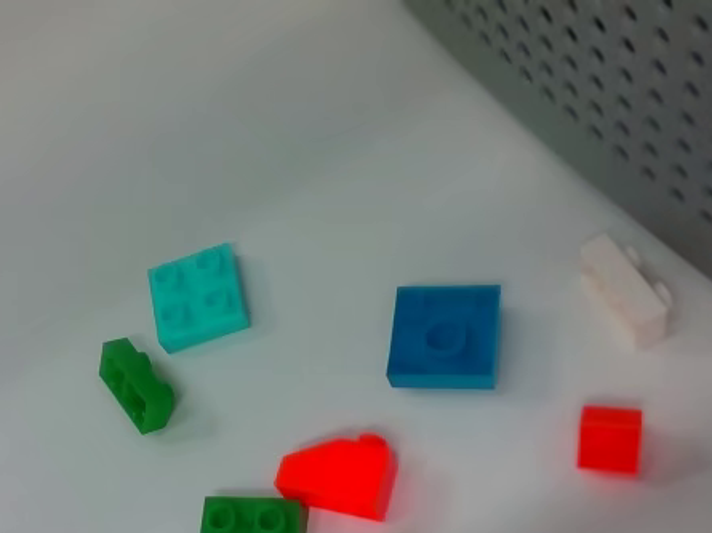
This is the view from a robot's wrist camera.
After the wrist spins the camera half a turn around its viewing axis, where would the small green block near (x=239, y=524) be relative to the blue block near (x=444, y=344): left or right?
Answer: right
If this photo were mirrored left-to-right, would the small green block near (x=239, y=524) then appear to the right of the blue block near (x=444, y=344)?
Answer: yes
If the arm's fingers were set just wide enough for the blue block near (x=444, y=344), would they be too narrow for the red cube near (x=612, y=431)?
Answer: no
The red cube near (x=612, y=431) lands on which side, left or right, if the image is flipped top-to-bottom?
Answer: right
